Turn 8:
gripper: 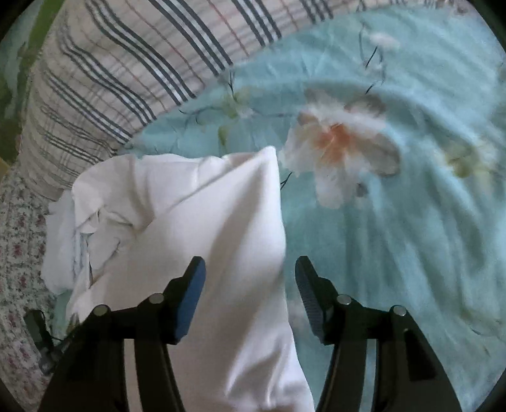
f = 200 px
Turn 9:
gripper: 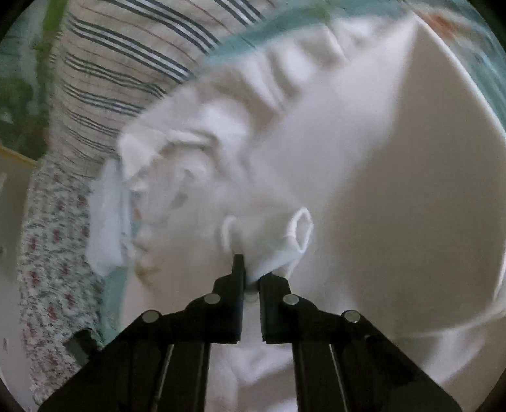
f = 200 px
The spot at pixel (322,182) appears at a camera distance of 13.5 centimetres.
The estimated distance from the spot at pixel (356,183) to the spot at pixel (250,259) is 8.3 centimetres.
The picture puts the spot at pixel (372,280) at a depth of 9.8 centimetres.
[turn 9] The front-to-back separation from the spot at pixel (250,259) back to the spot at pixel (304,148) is 3.3 centimetres.
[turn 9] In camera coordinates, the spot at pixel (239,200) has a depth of 18.9 centimetres.
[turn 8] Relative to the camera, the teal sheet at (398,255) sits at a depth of 9.1 centimetres.
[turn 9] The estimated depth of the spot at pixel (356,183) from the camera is 12.0 centimetres.
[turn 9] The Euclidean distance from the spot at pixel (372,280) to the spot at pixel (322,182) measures 7.4 centimetres.
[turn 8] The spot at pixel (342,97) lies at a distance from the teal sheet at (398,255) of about 13.1 centimetres.
